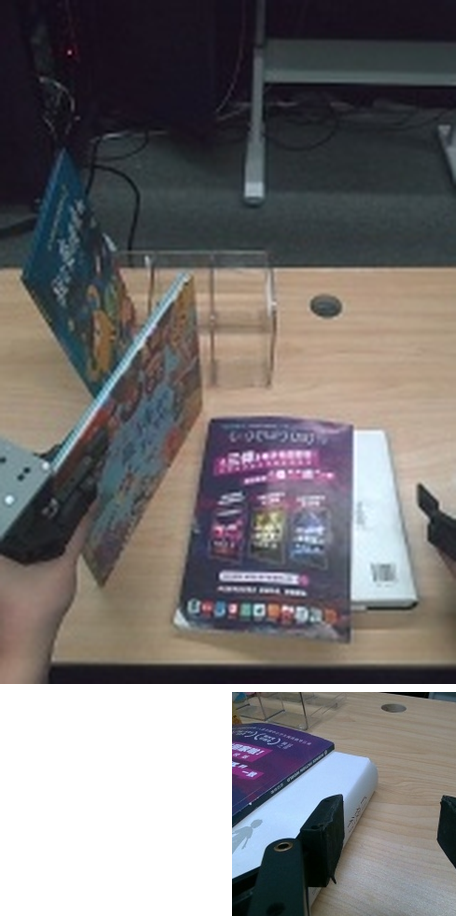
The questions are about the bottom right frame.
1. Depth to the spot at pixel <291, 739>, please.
Roughly 211 millimeters.
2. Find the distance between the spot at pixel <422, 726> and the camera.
Roughly 323 millimeters.
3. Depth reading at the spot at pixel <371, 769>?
Roughly 187 millimeters.
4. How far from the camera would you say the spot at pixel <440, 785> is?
Roughly 214 millimeters.
